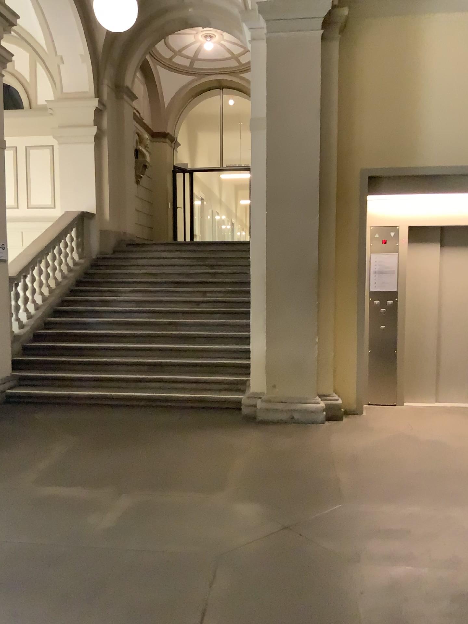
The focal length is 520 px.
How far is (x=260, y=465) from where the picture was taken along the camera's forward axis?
4172mm

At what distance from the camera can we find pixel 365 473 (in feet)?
13.1

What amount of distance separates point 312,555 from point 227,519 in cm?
64

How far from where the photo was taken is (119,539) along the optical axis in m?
3.05

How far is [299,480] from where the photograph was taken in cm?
388

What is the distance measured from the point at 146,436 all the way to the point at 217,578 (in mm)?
2344

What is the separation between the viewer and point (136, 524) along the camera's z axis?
322 centimetres

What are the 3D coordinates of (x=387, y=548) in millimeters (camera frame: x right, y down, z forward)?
(871, 1371, 2930)

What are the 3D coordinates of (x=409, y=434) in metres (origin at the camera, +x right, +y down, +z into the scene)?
(1.67, 1.22, 4.93)

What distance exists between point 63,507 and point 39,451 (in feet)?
3.78

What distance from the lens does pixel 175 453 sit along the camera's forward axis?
4445 millimetres

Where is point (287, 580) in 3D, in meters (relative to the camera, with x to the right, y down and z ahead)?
(0.28, 1.39, 2.64)

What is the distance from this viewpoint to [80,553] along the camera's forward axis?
9.48 ft

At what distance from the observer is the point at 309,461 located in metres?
4.27

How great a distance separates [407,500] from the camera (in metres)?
3.54
